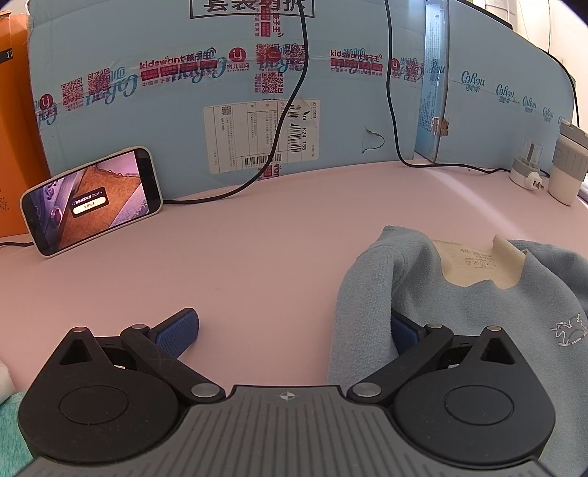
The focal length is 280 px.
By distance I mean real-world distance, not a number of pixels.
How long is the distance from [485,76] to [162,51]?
1.480 ft

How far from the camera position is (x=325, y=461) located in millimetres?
38

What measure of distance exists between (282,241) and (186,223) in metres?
0.094

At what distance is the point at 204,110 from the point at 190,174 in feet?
0.230

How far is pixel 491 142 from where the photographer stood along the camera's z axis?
0.355 meters

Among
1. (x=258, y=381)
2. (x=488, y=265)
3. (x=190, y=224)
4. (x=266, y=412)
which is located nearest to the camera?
(x=266, y=412)

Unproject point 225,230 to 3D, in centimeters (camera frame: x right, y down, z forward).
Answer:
(-5.1, -1.3, 23.2)

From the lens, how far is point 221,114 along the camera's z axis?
24.9cm

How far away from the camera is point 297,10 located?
0.206m

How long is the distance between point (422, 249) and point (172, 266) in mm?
175

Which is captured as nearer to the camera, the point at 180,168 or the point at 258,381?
the point at 258,381

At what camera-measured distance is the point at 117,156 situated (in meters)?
0.217

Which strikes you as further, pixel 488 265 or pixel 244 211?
pixel 244 211

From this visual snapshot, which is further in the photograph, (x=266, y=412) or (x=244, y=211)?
(x=244, y=211)

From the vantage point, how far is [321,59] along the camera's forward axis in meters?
0.249

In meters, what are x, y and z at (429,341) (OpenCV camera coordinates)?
(0.048, 0.032, 0.079)

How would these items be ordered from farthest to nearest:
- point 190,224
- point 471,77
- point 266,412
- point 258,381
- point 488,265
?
point 471,77 > point 190,224 > point 488,265 > point 258,381 > point 266,412

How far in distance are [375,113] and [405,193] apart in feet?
0.378

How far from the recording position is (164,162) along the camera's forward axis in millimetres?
253

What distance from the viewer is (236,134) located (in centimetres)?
26.8

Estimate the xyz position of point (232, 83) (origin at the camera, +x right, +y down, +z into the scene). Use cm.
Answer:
(-5.2, -16.0, 23.5)

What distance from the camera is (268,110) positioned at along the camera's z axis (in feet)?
0.870
